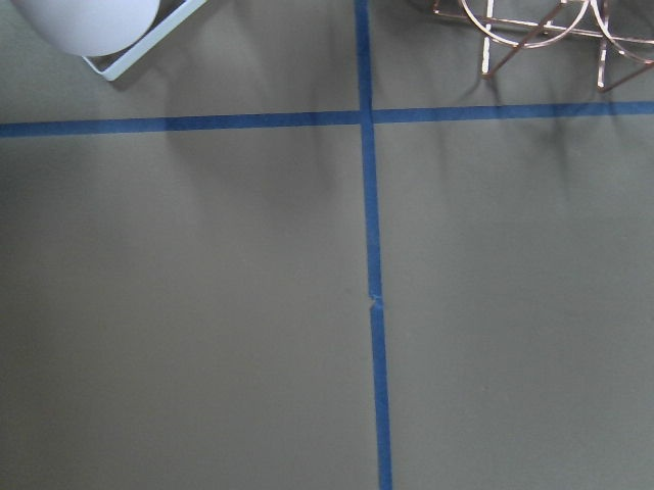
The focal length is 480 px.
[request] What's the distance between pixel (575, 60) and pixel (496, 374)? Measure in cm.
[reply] ~24.2 centimeters
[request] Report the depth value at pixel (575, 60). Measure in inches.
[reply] Its depth is about 14.0 inches.
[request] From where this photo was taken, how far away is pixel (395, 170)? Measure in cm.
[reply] Estimated at 35.0 centimeters.
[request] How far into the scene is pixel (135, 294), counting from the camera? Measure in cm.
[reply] 34.3 centimeters.
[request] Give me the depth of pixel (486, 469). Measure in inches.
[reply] About 13.9 inches.
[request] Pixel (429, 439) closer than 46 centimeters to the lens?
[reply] yes
